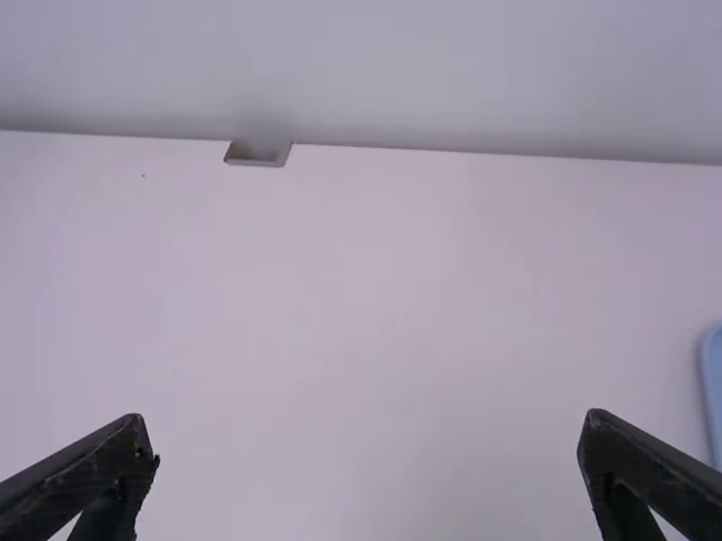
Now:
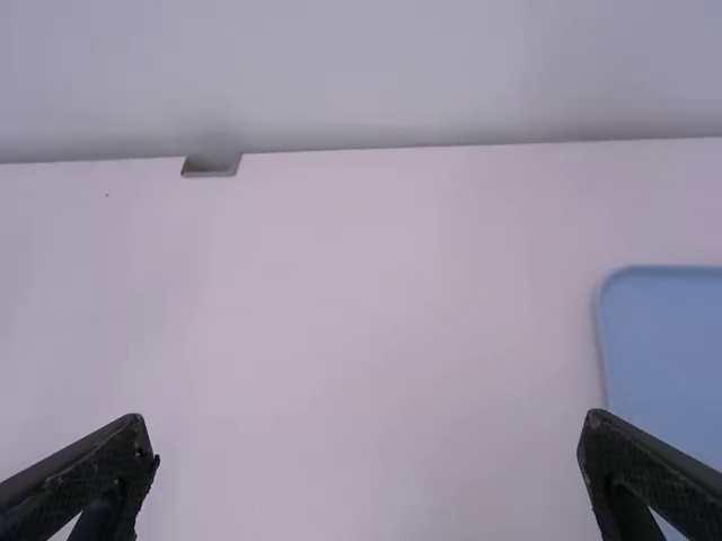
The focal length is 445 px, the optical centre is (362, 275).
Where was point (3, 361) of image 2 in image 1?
[20, 349]
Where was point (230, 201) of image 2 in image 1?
[277, 194]
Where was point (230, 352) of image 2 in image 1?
[268, 366]
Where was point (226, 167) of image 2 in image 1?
[273, 156]
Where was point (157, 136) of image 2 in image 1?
[202, 117]
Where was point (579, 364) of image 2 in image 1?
[679, 426]
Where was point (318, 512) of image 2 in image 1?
out of view
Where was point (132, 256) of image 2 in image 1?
[166, 246]
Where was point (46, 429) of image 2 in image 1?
[59, 432]
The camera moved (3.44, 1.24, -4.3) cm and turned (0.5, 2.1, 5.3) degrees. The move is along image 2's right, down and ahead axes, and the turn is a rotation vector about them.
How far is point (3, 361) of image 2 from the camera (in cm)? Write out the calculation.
Match in image 1: (20, 349)
Lens distortion: small
With the camera's turn undone = (20, 349) rotated by (-0.5, -2.1, -5.3) degrees = (2, 388)
Shift in y = 388 - 361 = 27 px
Pixels from centre = 388 - 275 = 113 px
Depth = (focal length * move down - pixels from centre * move ahead) / shift = (445 * 1.24 - 113 * (-4.3)) / 27 = (551.8 - (-485.9)) / 27 = 1037.7 / 27 = 38.4 cm
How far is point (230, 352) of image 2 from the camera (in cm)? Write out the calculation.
Match in image 1: (268, 366)
Lens distortion: small
With the camera's turn undone = (268, 366) rotated by (-0.5, -2.1, -5.3) degrees = (260, 380)
Shift in x = 260 - 230 = 30 px
Pixels from centre = 260 - 362 = -102 px
Depth = (focal length * move right - pixels from centre * move ahead) / shift = (445 * 3.44 - (-102) * (-4.3)) / 30 = (1530.8 - 438.6) / 30 = 1092.2 / 30 = 36.4 cm
